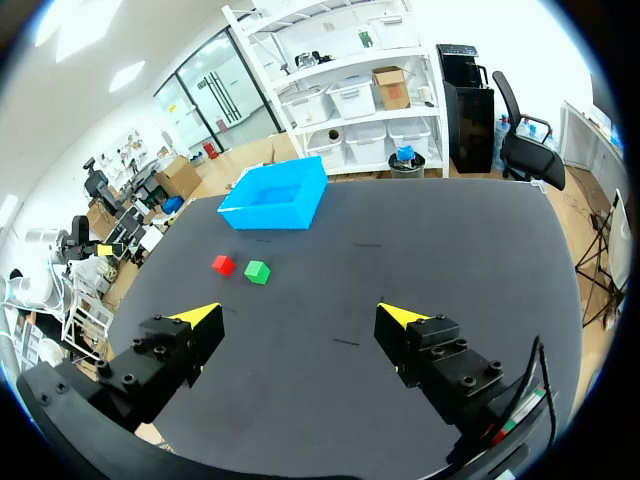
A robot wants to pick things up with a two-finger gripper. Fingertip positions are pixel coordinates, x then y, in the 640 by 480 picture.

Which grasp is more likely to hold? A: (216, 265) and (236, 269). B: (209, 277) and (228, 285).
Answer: A

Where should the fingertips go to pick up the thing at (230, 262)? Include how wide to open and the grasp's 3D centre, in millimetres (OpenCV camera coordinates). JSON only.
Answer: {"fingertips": [[215, 273], [236, 260]], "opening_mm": 59, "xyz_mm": [-175, 71, 424]}

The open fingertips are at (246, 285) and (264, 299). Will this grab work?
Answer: No

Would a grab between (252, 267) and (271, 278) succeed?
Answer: Yes

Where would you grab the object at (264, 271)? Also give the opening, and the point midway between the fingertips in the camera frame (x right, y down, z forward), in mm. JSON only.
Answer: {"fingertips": [[243, 276], [277, 271]], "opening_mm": 75, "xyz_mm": [-88, 73, 374]}

